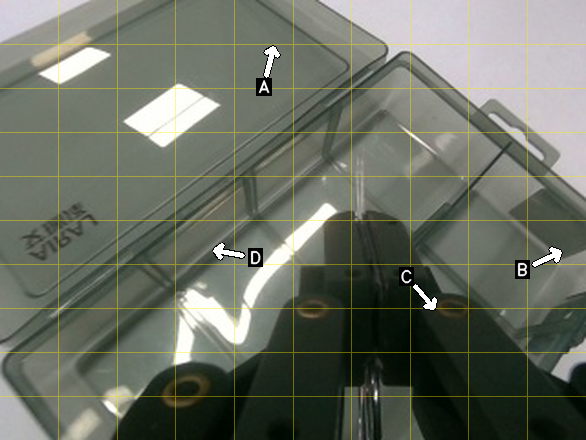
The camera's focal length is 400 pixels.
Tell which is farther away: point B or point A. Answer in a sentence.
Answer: It's point A.
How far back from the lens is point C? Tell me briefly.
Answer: Depth: 7.0 centimeters.
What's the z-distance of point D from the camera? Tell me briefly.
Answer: Somewhere near 18.1 centimeters.
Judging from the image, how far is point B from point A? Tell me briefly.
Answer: Around 18.6 centimeters, point to point.
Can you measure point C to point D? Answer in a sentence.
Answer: It's about 12.6 centimeters.
